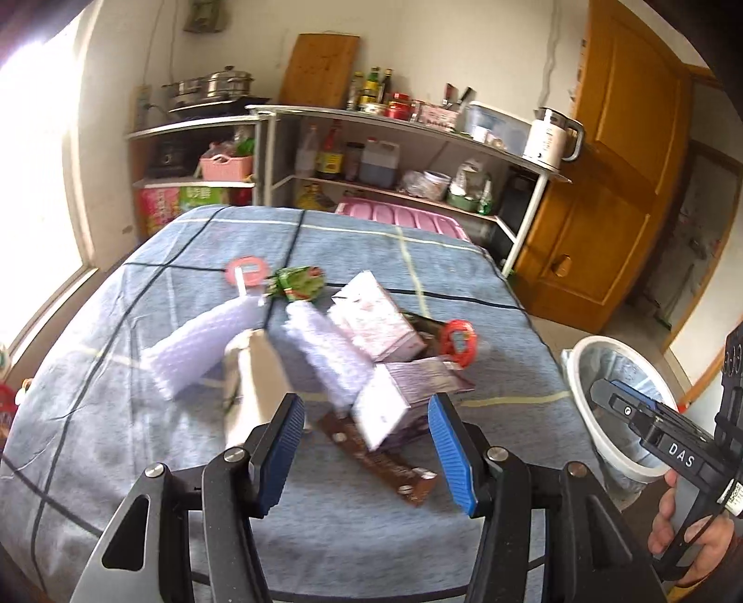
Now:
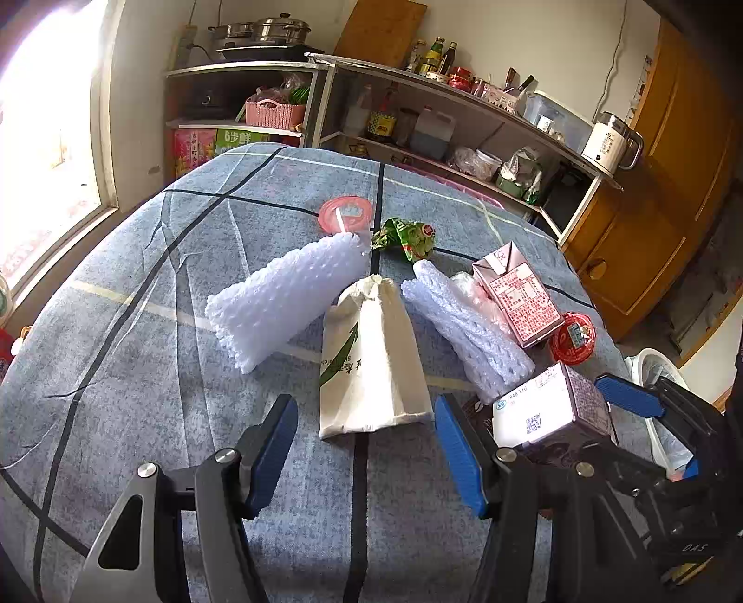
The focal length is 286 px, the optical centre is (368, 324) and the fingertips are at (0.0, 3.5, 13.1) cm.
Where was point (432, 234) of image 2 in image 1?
[320, 275]
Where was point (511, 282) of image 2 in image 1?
[364, 307]
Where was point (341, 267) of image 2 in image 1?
[234, 321]
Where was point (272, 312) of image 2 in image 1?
[185, 361]
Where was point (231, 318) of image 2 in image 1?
[158, 366]
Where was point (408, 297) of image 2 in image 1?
[289, 334]
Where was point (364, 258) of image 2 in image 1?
[257, 308]
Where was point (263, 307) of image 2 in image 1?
[178, 359]
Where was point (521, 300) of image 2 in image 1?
[373, 320]
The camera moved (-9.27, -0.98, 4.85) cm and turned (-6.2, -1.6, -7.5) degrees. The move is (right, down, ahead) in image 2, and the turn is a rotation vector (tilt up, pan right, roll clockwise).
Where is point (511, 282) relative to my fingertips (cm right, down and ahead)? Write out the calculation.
In image 1: (364, 307)
Lens distortion: too large to triangulate
Depth ≈ 17.8 cm
Right of the camera ≈ 9.8 cm
Down from the camera ≈ -2.9 cm
From the fingertips = (right, down, depth) - fingertips = (9.8, -2.9, 17.8) - (0.0, 3.5, 13.1) = (9.8, -6.4, 4.7) cm
Between the fingers? no
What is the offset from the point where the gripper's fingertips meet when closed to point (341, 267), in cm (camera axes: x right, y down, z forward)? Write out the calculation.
In image 1: (234, 321)
Lens distortion: too large to triangulate
Depth ≈ 16.6 cm
Right of the camera = (x - centre x) * depth / focal length = (341 - 368) * 16.6 / 286 = -1.6 cm
Down from the camera = (y - centre y) * depth / focal length = (267 - 324) * 16.6 / 286 = -3.3 cm
From the fingertips = (right, down, depth) - fingertips = (-1.6, -3.3, 16.6) - (0.0, 3.5, 13.1) = (-1.6, -6.8, 3.5) cm
Between the fingers? no
